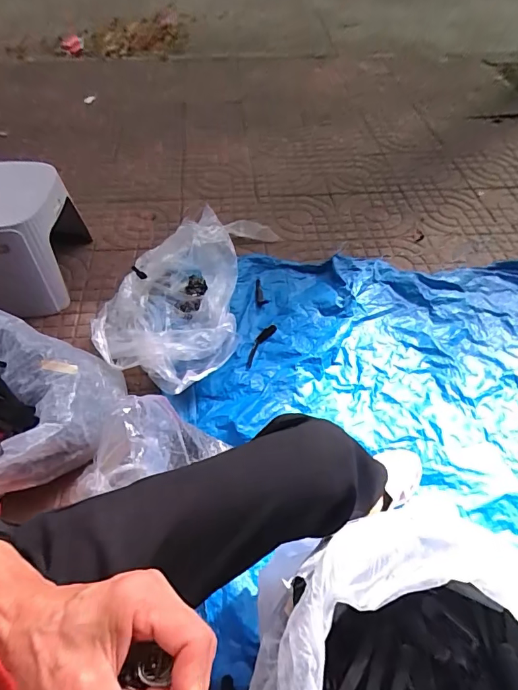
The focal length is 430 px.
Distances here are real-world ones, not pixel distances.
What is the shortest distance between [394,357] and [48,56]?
7.573 ft

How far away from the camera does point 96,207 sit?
1390mm

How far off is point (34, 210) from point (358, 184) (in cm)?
107.5

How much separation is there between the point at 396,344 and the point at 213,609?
69.8 cm

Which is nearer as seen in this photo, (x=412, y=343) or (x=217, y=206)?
(x=412, y=343)

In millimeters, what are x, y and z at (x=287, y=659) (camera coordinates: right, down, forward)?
(21, 240, 329)

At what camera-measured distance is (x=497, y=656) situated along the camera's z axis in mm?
380

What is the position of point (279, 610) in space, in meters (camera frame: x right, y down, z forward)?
(0.019, 0.241, 0.391)

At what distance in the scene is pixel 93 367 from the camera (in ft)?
2.79

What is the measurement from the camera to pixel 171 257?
1074 millimetres

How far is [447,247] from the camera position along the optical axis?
1.33 meters

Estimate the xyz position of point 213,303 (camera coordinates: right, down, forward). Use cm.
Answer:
(-10.5, -9.7, 100.4)

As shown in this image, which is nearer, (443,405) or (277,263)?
(443,405)

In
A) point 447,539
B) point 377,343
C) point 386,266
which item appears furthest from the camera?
point 386,266

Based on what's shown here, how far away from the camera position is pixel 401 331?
3.582 feet

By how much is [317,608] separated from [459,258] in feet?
4.00

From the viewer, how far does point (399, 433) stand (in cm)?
89.4

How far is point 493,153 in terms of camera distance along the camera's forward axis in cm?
165.1

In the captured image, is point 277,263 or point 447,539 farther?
point 277,263

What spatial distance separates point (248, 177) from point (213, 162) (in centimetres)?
13.4

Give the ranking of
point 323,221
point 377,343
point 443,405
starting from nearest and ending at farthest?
point 443,405 < point 377,343 < point 323,221

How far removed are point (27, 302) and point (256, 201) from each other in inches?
32.18

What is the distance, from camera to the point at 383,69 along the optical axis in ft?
6.99
